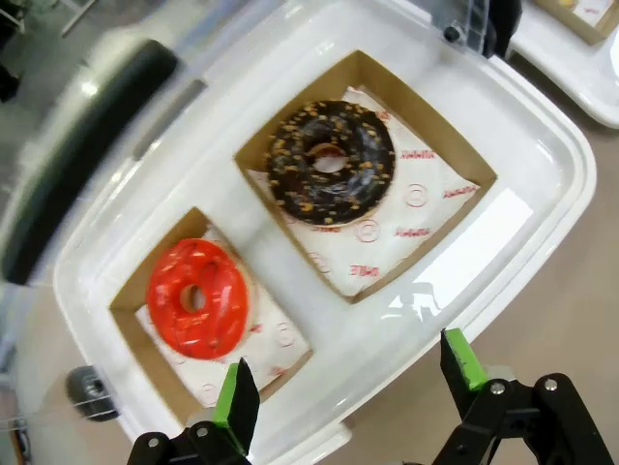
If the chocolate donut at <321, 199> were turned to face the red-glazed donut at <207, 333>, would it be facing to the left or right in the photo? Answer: left
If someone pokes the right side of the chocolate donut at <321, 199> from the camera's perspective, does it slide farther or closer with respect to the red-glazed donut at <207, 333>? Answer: closer
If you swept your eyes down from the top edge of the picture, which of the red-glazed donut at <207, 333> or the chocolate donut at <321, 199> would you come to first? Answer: the chocolate donut
